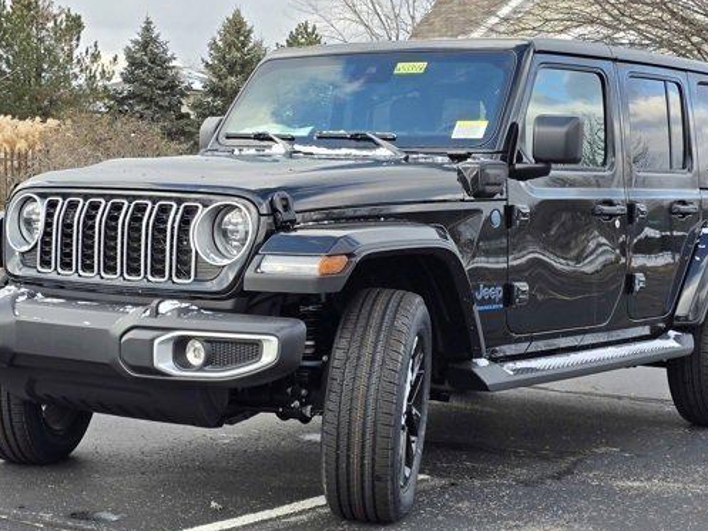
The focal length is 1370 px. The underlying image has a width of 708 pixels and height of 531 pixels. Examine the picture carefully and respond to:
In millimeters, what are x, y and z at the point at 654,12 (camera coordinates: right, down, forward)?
(4377, -3693, 19958)

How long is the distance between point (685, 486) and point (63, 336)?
2.87 meters

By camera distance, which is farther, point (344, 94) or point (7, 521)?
point (344, 94)

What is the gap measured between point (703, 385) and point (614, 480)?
1347 millimetres

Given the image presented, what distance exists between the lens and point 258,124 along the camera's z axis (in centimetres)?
664

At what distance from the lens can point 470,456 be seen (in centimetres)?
660

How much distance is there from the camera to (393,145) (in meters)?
6.08

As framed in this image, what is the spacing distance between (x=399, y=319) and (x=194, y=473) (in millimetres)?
1540

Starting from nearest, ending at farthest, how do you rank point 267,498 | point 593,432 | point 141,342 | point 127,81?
point 141,342 < point 267,498 < point 593,432 < point 127,81

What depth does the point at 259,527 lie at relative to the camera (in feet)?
16.9

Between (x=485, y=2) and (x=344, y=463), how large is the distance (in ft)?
63.6

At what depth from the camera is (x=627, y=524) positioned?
211 inches

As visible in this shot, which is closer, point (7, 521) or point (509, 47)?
point (7, 521)

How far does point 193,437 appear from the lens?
692cm

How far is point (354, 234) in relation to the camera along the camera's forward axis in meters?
4.88

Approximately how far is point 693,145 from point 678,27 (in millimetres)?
12803

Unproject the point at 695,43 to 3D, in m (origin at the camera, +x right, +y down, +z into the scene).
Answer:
(4.97, -3.23, 19.92)

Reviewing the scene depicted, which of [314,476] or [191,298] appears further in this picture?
[314,476]

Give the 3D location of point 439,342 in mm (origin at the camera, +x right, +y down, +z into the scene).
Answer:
(355, 320, 5681)

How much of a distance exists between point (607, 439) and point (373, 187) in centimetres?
260

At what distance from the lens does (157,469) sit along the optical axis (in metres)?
6.14

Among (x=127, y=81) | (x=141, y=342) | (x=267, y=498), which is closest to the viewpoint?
(x=141, y=342)

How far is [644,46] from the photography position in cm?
1987
